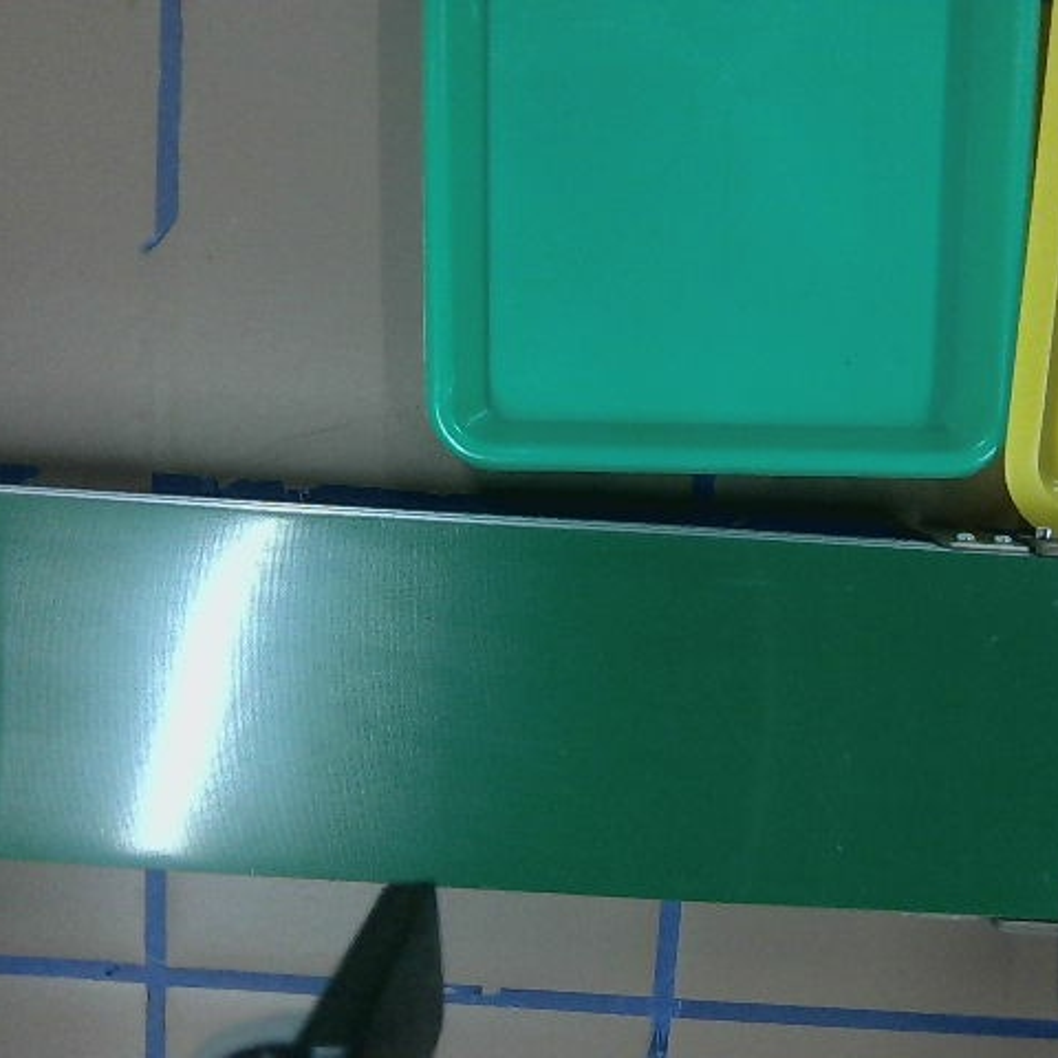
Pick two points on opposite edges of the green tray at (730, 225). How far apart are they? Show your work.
Actual size ≈ 24.9 cm
Edges: (428, 238), (1023, 238)
Size in pixels = 1023 - 428 = 595 px
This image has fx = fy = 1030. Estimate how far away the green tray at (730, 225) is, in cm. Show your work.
Depth = focal length * actual size / size in pixels = 1030 * 24.9 / 595 = 43.1 cm
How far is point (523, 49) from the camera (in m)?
0.440
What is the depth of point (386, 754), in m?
0.414
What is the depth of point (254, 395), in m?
0.462
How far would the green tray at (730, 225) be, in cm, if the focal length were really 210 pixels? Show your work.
Depth = focal length * actual size / size in pixels = 210 * 24.9 / 595 = 8.8 cm
